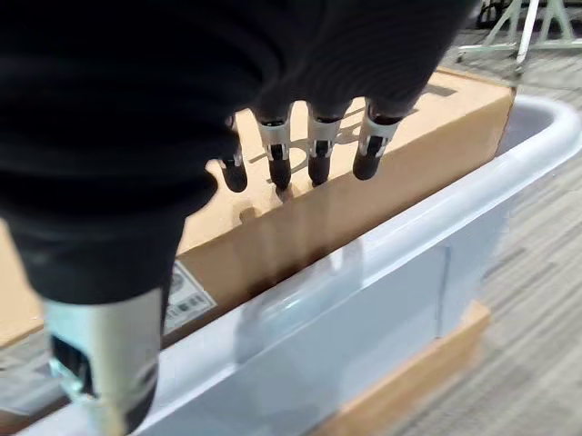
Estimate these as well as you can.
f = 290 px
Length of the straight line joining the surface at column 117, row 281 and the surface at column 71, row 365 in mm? About 34 mm.
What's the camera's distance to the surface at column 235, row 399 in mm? About 196 mm.
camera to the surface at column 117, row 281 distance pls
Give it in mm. About 62 mm.
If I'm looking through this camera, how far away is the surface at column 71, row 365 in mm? About 75 mm.
